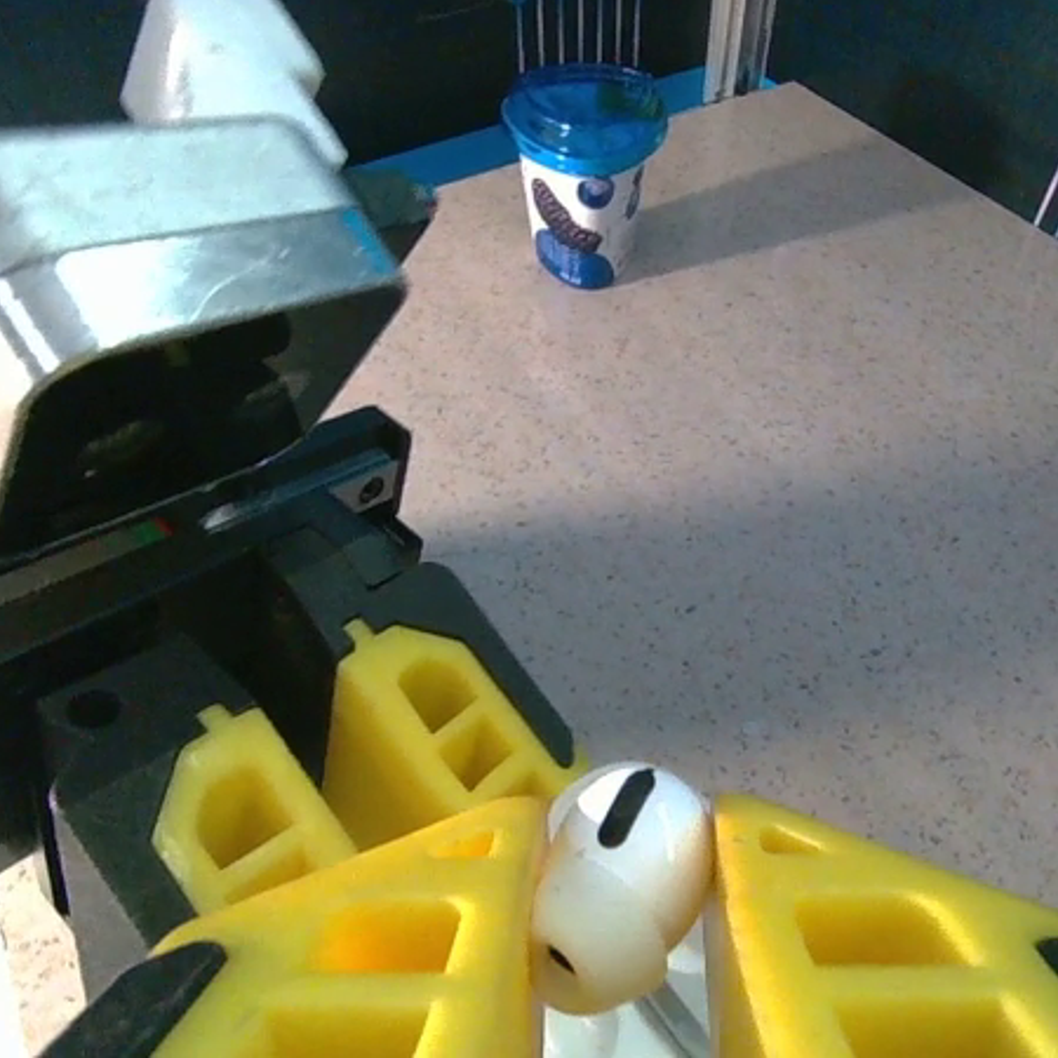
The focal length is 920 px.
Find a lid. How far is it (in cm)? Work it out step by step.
Position in the image: (584, 118)
Edge pixels: (504, 119), (666, 119)
Apparent size = 666 − 504 = 162 px
Real size ≈ 9.4 cm
Distance from the camera = focal length × real size / apparent size = 920 × 9.4 / 162 = 53.4 cm
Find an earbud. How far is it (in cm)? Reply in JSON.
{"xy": [624, 880], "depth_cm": 7.9}
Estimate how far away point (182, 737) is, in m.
0.11
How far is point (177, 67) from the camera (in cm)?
10.7
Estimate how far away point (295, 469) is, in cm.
15.6
